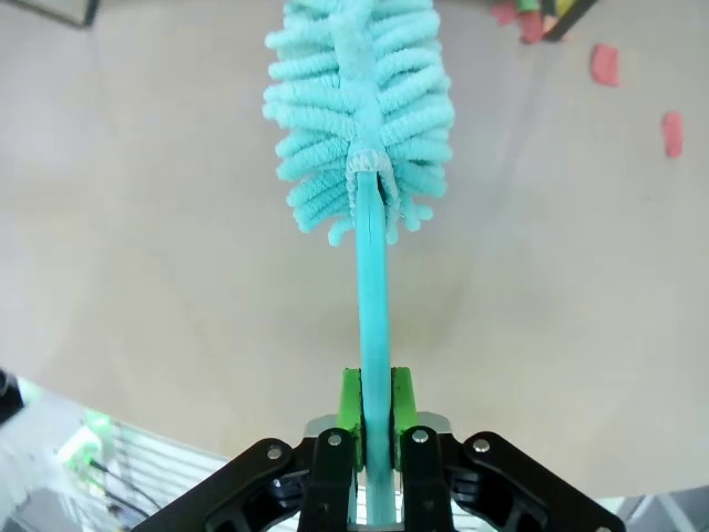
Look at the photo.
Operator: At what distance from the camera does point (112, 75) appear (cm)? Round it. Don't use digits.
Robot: Twenty-eight centimetres
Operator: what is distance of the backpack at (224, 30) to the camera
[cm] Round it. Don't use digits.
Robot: Not in the image
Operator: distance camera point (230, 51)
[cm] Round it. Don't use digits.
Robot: Twenty-six centimetres
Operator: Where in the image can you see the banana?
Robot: Not in view
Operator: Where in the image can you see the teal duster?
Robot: (360, 111)
